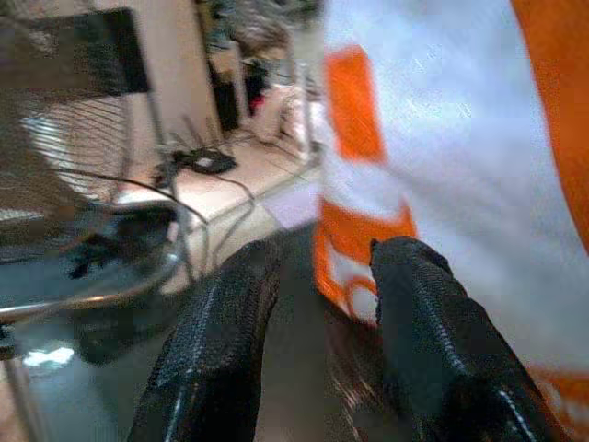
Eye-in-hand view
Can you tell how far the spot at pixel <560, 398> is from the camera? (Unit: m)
0.159 m
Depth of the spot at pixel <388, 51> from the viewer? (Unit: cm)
15.4 cm
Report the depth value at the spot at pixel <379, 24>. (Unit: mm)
155 mm
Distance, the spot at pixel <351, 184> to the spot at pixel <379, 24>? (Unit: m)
0.077 m
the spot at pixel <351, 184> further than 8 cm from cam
Yep
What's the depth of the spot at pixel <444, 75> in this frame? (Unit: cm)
13.7 cm
